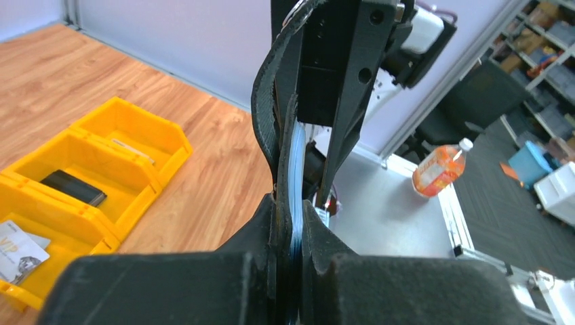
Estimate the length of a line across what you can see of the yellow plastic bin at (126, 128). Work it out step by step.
Real size ≈ 18.3 cm
Opposite edges: (97, 108), (182, 163)
Size in the image = sqrt((182 - 97)^2 + (163 - 108)^2) = 101 px
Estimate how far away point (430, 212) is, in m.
0.869
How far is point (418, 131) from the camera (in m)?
2.343
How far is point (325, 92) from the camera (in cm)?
21.1
